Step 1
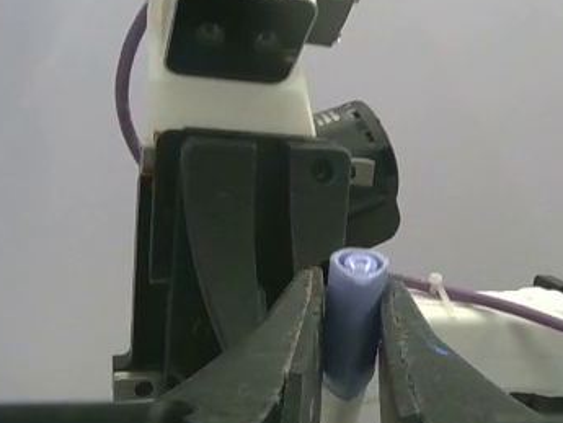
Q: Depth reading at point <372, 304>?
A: ~13.0 cm
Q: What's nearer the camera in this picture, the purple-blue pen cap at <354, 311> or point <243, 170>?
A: The purple-blue pen cap at <354, 311>
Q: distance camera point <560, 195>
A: ~68.3 cm
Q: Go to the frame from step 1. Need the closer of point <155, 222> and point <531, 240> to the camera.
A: Point <155, 222>
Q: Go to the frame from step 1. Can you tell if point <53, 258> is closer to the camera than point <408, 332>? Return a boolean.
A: False
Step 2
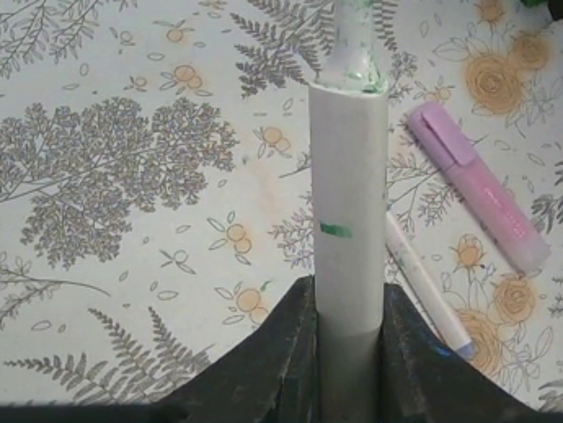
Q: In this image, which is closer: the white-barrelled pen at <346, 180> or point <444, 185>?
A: The white-barrelled pen at <346, 180>
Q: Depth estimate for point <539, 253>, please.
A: ~36.7 cm
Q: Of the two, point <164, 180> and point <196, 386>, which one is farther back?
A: Point <164, 180>
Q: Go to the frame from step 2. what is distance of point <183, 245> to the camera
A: ~34.1 cm
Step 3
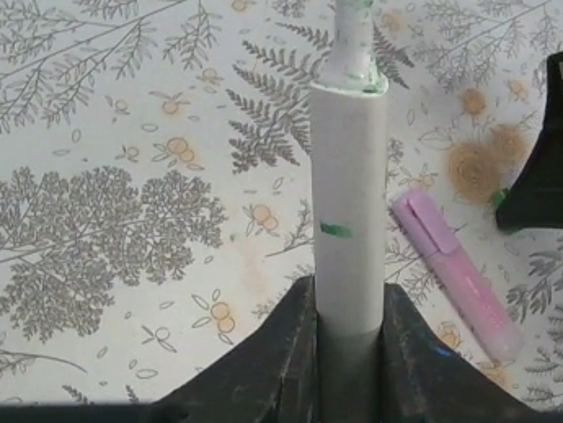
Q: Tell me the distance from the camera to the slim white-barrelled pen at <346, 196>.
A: ~10.2 cm
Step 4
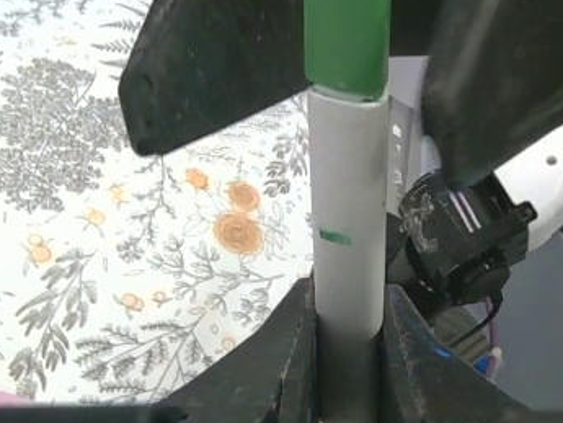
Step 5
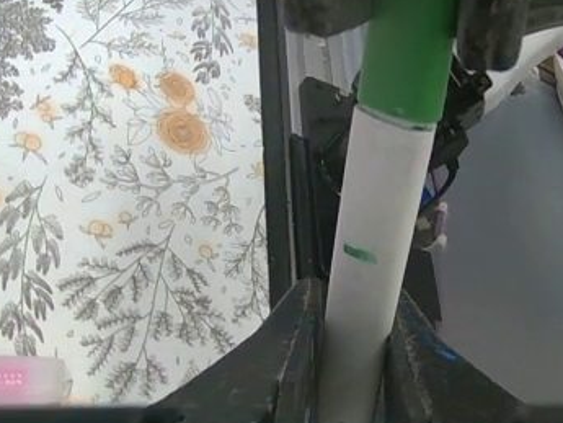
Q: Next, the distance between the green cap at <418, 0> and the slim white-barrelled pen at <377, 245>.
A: ~4.2 cm
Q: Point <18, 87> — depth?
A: ~42.1 cm
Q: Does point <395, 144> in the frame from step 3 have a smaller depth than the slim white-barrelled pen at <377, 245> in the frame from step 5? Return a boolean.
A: False
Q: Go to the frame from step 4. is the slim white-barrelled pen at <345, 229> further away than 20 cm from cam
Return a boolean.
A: False
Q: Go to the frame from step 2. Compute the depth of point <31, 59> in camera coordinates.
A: ~35.4 cm
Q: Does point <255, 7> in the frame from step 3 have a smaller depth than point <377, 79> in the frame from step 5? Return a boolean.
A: False
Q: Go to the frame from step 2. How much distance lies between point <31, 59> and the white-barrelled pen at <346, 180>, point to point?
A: ~30.0 cm
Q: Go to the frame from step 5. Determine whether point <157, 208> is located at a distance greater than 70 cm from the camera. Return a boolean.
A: False
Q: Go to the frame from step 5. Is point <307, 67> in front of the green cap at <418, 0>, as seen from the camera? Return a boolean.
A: False
